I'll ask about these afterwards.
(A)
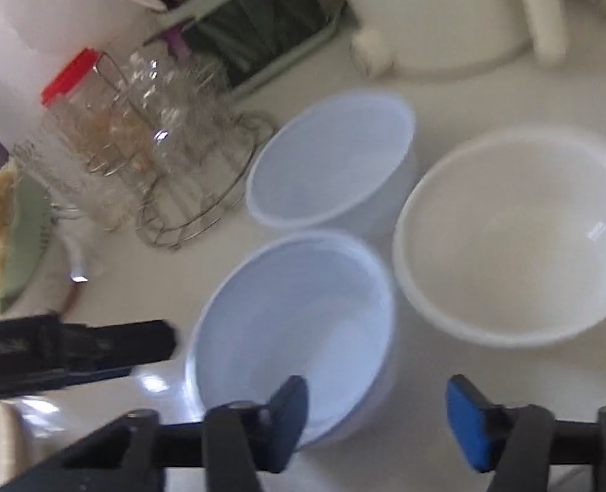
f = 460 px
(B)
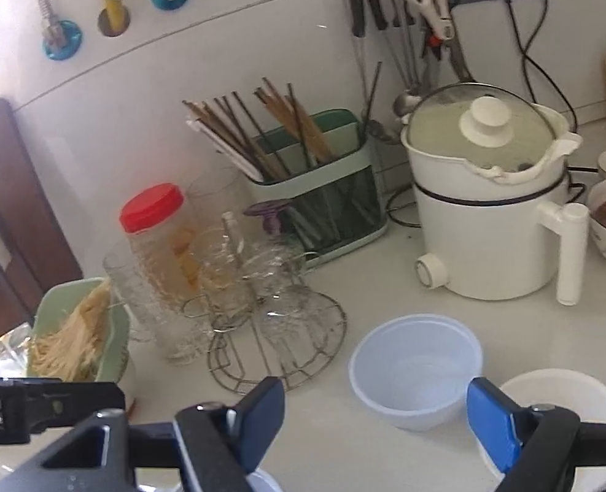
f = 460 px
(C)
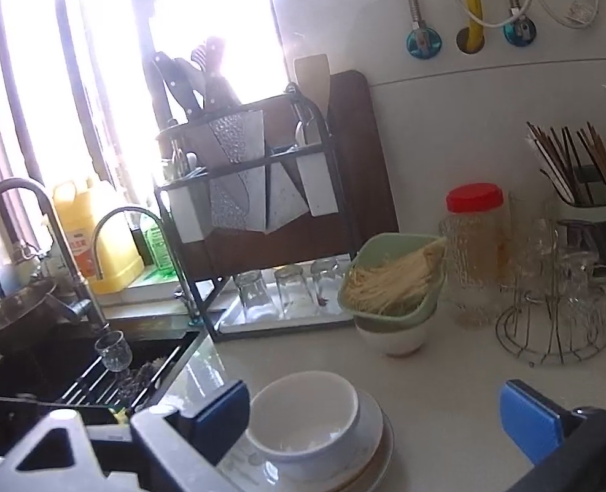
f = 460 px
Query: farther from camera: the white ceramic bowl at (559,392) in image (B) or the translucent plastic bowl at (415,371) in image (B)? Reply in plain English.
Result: The translucent plastic bowl is further away.
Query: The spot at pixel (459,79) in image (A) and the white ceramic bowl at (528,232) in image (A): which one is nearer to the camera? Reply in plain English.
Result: The white ceramic bowl at (528,232) in image (A), I think.
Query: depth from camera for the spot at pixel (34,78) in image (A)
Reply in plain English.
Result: Close to 50.3 cm.
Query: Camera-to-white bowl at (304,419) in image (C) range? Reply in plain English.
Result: Approximately 47.0 cm.
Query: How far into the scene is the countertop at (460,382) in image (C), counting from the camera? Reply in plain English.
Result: Approximately 52.3 cm.
